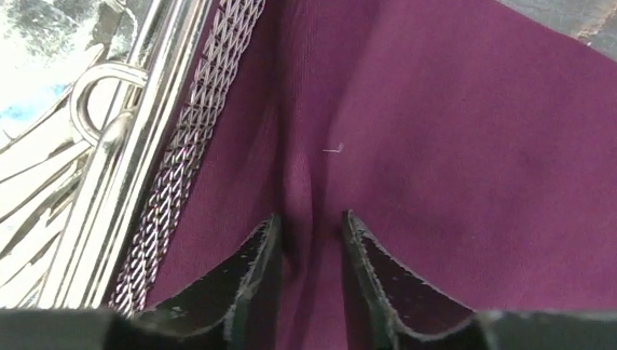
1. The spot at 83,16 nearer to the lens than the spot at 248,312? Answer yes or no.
No
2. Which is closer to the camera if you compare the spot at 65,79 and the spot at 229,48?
The spot at 229,48, I think.
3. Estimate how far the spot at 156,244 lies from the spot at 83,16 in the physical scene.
Looks like 7.8 cm.
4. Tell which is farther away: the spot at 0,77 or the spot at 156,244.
I think the spot at 0,77.
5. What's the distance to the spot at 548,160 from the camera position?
The spot at 548,160 sits about 14.5 cm away.
